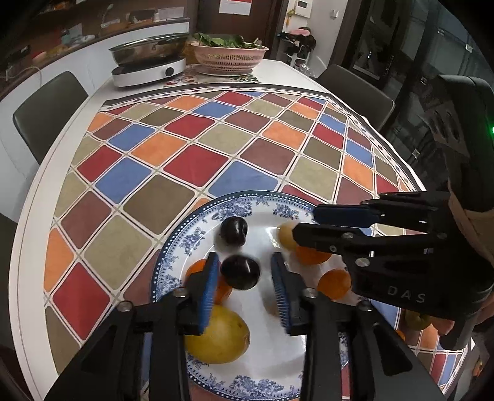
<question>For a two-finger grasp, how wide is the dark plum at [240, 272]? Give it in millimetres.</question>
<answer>Around 25 millimetres.</answer>
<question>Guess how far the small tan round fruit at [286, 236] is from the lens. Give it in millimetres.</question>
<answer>Around 191 millimetres.</answer>
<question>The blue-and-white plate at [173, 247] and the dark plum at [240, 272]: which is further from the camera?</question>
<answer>The blue-and-white plate.</answer>
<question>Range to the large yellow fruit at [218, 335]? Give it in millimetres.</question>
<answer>Around 103 millimetres.</answer>
